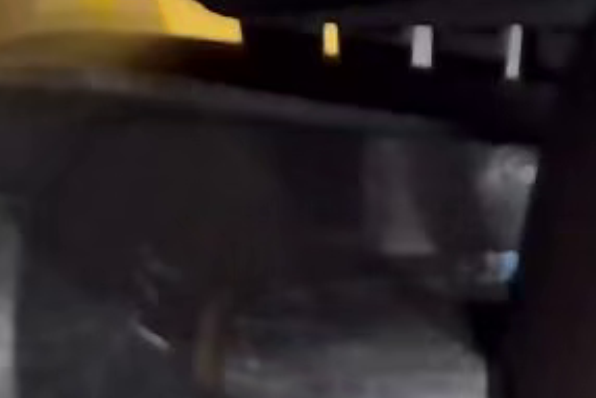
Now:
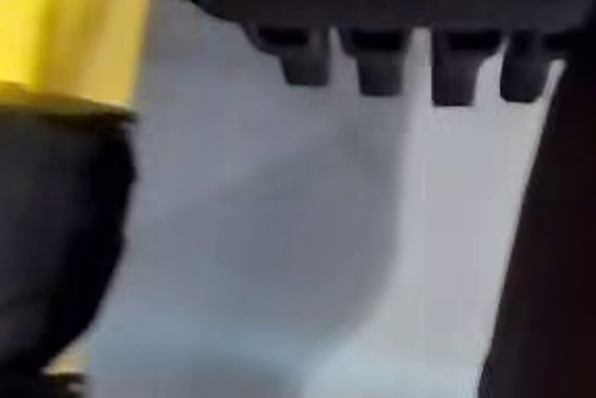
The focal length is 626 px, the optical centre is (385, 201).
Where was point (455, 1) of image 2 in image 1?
on the gripper
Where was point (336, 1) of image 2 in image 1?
on the gripper
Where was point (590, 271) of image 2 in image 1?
on the gripper
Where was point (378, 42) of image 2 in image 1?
on the gripper
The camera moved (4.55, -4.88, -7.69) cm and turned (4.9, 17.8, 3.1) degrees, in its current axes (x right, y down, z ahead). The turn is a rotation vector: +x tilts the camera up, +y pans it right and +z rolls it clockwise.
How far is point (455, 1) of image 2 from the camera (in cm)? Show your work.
Same point in image 1: it moves with the camera, so can't triangulate
Depth by eye ≈ 6.6 cm
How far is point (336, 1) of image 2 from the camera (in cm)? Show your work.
Same point in image 1: it moves with the camera, so can't triangulate
Depth by eye ≈ 6.7 cm
